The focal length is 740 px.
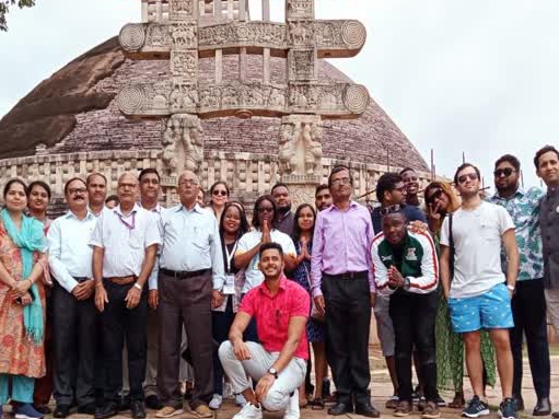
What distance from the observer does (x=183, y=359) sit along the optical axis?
19.2 ft

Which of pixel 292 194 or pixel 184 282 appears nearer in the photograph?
pixel 184 282

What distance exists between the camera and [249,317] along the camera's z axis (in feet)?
16.5

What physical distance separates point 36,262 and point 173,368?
1222mm

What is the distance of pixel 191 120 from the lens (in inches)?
364

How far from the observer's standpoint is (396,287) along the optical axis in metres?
5.10

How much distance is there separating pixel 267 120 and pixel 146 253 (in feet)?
47.0

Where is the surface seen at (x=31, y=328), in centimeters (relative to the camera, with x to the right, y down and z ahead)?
(-172, 83, 509)

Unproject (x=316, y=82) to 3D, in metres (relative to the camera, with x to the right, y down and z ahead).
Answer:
(0.47, -1.60, 9.37)

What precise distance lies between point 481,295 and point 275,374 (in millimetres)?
1477

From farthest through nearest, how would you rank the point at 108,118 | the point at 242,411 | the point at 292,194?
the point at 108,118 > the point at 292,194 > the point at 242,411

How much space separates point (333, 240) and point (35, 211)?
2.18 m

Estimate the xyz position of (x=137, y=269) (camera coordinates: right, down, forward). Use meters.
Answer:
(-1.01, 0.43, 5.26)

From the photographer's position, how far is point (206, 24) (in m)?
9.84

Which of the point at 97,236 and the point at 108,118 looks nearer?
the point at 97,236

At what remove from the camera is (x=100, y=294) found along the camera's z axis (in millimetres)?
5148

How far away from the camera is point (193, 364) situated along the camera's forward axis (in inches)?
208

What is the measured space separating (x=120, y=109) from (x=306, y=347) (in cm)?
521

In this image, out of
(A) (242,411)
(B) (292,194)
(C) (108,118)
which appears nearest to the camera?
(A) (242,411)

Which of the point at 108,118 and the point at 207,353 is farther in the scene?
the point at 108,118

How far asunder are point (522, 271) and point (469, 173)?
822mm

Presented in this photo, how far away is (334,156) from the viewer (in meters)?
19.0

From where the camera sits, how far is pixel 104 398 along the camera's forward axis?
5.16 metres
